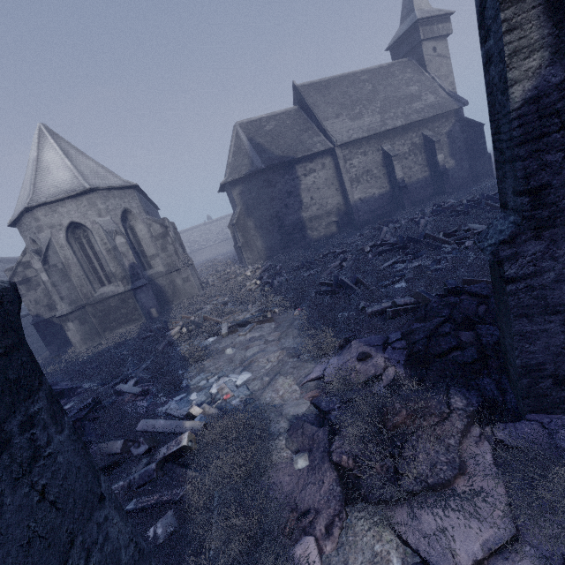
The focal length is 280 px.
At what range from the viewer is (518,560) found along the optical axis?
2.09 m

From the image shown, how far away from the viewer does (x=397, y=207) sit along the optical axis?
24344mm

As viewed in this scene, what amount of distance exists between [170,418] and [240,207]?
790 inches

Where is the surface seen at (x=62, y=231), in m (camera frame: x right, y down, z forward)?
(-10.92, -2.52, 14.01)

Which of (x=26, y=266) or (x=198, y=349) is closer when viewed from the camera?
(x=198, y=349)

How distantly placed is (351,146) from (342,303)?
19.2 meters

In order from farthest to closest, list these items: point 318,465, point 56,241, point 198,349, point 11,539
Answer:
point 56,241 → point 198,349 → point 318,465 → point 11,539

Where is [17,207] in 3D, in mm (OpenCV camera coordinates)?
(-13903, -3909, 14805)

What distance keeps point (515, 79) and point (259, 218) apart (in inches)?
850

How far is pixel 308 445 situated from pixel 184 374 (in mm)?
4468

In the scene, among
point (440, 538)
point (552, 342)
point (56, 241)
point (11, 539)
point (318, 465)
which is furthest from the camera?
point (56, 241)

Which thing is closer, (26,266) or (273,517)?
(273,517)

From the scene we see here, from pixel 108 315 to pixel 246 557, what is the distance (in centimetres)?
1522

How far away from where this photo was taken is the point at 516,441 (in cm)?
258

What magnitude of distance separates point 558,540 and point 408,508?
0.99 metres

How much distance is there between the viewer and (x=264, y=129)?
76.8 ft

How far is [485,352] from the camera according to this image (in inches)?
136

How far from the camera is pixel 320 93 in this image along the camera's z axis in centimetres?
2447

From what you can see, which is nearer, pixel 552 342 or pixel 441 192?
pixel 552 342

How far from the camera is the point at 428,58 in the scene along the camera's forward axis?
26406mm

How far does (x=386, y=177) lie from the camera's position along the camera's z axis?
942 inches

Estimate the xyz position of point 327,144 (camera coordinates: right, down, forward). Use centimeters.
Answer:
(355, -1100, 2250)

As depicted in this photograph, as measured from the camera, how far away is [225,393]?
5875mm
